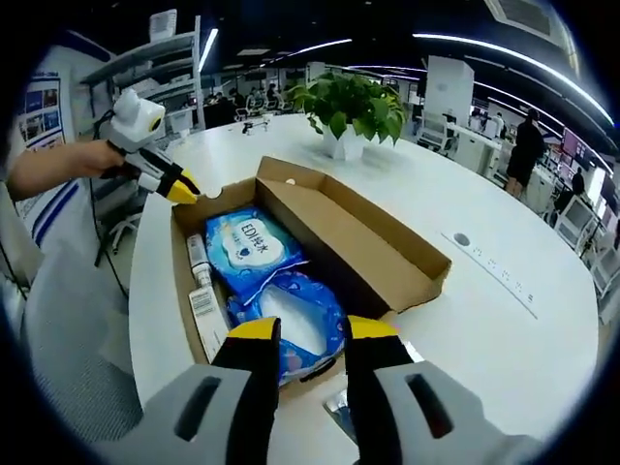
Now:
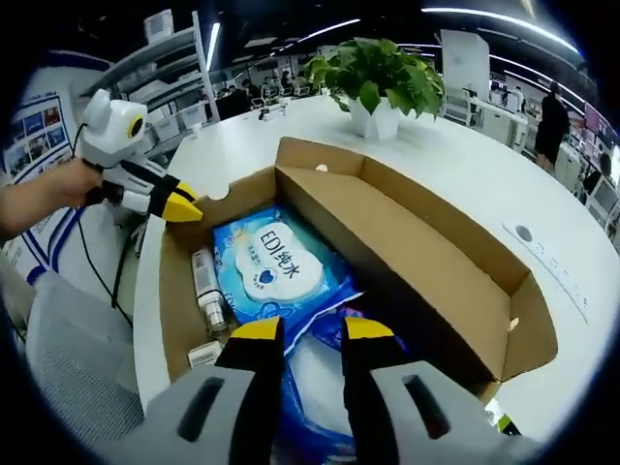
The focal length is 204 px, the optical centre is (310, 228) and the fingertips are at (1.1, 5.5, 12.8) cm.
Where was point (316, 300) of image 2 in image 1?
[277, 266]
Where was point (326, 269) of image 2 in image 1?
[286, 248]
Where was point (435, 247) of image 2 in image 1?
[367, 241]
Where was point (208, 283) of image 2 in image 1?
[200, 257]
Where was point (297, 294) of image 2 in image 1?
[265, 263]
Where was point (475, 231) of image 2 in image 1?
[404, 232]
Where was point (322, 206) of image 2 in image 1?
[288, 209]
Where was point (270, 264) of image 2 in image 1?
[248, 245]
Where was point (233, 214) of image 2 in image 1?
[222, 210]
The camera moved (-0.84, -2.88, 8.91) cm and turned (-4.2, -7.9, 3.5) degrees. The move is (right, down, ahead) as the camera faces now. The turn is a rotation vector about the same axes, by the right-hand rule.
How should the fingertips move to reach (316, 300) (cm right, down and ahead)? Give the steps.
In image 1: (277, 266)
Lens distortion: small
Without the rotation = (277, 266) rotated by (4.2, 7.9, -3.5) degrees = (307, 251)
Parallax in y = 251 - 300 = -49 px
Pixels from centre = 251 - 228 = 23 px
Depth = (focal length × move down - pixels from centre × move ahead) / parallax = (204 × (-2.88) - 23 × 8.91) / (-49) = (-587.52 - 204.93) / (-49) = -792.45 / (-49) = 16.2 cm
Right of the camera ≈ 0.5 cm
Down from the camera ≈ 5.9 cm
Offset = (right, down, depth) - fingertips = (0.5, 5.9, 16.2) - (1.1, 5.5, 12.8) = (-0.6, 0.4, 3.4) cm
Between the fingers? no
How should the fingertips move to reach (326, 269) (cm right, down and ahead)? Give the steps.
In image 1: (286, 248)
Lens distortion: small
Without the rotation = (286, 248) rotated by (4.2, 7.9, -3.5) degrees = (315, 233)
Parallax in y = 233 - 269 = -36 px
Pixels from centre = 233 - 228 = 5 px
Depth = (focal length × move down - pixels from centre × move ahead) / parallax = (204 × (-2.88) - 5 × 8.91) / (-36) = (-587.52 - 44.55) / (-36) = -632.07 / (-36) = 17.6 cm
Right of the camera = (x - centre x) × depth / focal length = (326 - 310) × 17.6 / 204 = 1.4 cm
Down from the camera = (y - centre y) × depth / focal length = (269 - 228) × 17.6 / 204 = 3.5 cm
Offset = (right, down, depth) - fingertips = (1.4, 3.5, 17.6) - (1.1, 5.5, 12.8) = (0.3, -2.0, 4.8) cm
Between the fingers? no
